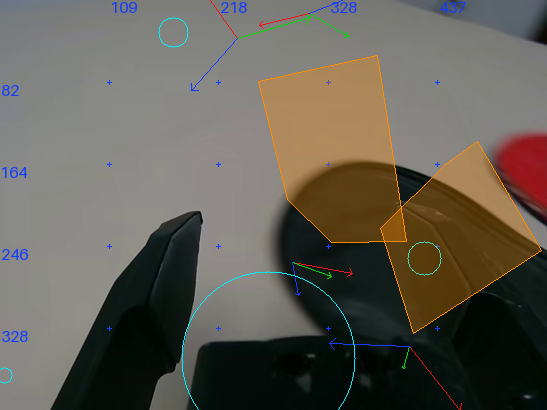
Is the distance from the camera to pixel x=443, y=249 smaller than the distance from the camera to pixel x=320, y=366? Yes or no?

No.

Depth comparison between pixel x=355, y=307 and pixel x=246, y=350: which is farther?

Pixel x=355, y=307.

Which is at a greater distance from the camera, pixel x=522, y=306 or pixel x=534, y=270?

Pixel x=534, y=270.

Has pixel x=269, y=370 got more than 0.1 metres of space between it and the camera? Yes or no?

No.

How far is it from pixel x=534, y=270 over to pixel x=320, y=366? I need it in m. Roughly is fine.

~0.30 metres.

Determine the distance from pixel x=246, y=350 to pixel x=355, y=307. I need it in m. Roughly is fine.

~0.19 metres.

